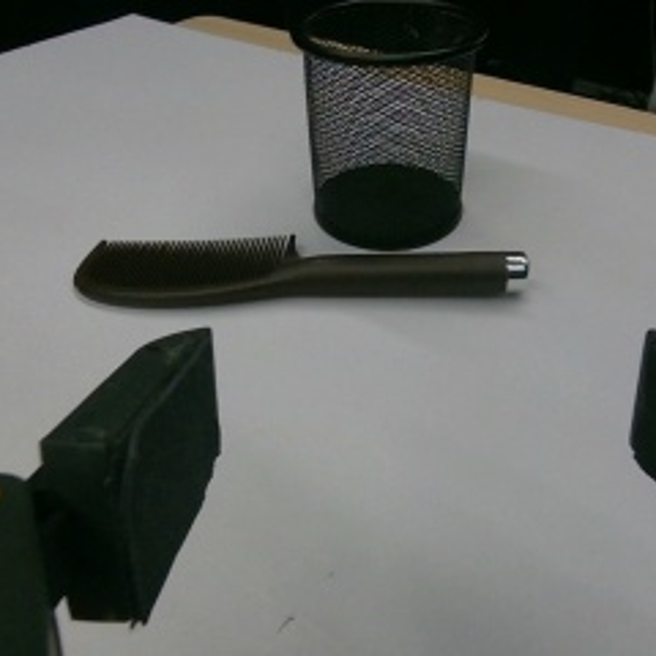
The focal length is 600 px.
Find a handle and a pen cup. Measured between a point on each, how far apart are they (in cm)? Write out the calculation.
Handle: at (435, 274), depth ≈ 26.9 cm
Pen cup: at (400, 88), depth ≈ 25.1 cm
Offset across the image ≈ 7.9 cm
Depth offset = 26.9 − 25.1 = 1.8 cm
Straight-line distance = √(offset across the image² + depth offset²) = √(7.9² + 1.8²) = 8.1 cm
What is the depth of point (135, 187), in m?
0.356
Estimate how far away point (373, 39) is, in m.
0.303
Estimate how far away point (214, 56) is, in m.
0.518
